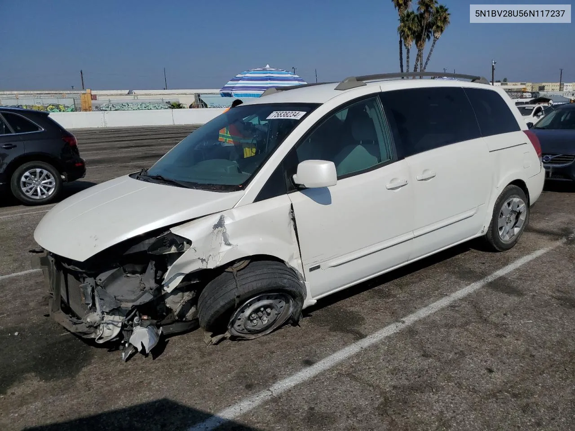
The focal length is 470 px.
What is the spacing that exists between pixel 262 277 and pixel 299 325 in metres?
0.72

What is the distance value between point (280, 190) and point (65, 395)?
1865 mm

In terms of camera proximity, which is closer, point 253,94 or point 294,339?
point 294,339

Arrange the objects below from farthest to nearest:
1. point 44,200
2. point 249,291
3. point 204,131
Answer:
1. point 44,200
2. point 204,131
3. point 249,291

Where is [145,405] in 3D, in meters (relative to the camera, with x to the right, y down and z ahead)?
(-0.84, 1.12, 2.77)

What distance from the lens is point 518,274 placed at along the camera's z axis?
14.7 ft

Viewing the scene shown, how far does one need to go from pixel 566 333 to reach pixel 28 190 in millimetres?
7948

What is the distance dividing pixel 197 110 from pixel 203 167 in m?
35.7

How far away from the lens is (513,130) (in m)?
4.90

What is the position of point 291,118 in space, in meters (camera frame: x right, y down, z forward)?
(0.03, -0.73, 3.55)

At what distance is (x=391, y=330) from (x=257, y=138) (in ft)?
5.79

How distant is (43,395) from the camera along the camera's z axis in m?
2.89

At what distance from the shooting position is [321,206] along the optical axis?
3.33m

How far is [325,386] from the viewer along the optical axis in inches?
113

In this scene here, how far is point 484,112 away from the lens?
4691 mm

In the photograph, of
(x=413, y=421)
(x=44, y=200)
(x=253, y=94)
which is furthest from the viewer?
(x=253, y=94)

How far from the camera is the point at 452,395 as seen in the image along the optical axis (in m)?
2.75

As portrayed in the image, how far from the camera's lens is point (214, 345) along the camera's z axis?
337 cm

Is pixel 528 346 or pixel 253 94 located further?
pixel 253 94

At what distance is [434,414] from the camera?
260 centimetres

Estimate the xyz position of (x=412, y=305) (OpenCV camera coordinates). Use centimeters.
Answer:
(103, 75, 390)

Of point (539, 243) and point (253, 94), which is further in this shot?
point (253, 94)

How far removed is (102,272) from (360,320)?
1934 millimetres
